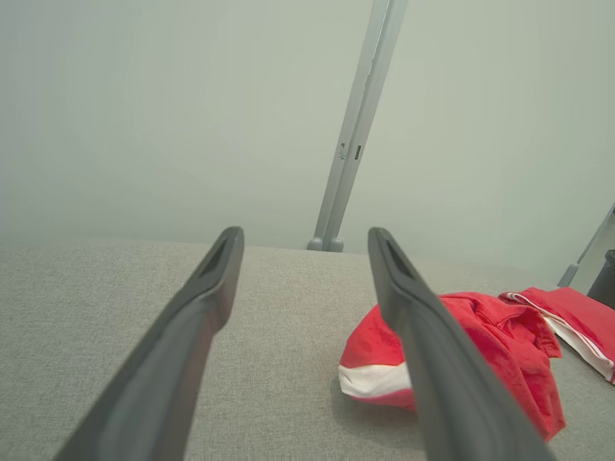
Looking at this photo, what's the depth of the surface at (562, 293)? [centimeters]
55.8 centimeters, roughly.

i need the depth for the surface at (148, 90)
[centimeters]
I'd estimate 59.9 centimeters.

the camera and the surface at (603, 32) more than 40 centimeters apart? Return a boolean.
true

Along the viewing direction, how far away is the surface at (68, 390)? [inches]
Looks like 9.2 inches.

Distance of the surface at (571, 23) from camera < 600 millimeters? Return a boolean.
false

